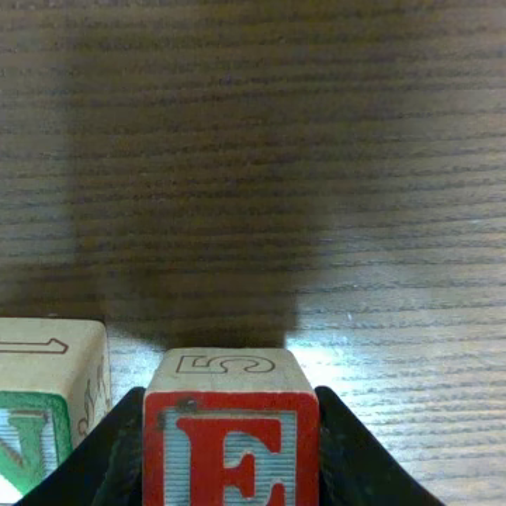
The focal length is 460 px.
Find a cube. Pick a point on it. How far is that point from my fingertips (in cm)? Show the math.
Where the fingertips would meet: at (218, 415), depth ≈ 9.5 cm
Cube: at (229, 398), depth ≈ 7.7 cm
Forward = object depth - fingertip depth = 7.7 - 9.5 = -1.8 cm
Right of the fingertips ≈ 0.2 cm
Down from the fingertips ≈ -0.9 cm
Distance = √(forward² + right² + down²) = √((-1.8)² + 0.2² + (-0.9)²) = 2.0 cm
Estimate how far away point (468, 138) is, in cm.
9.9
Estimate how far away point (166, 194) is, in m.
0.102
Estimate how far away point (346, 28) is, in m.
0.093
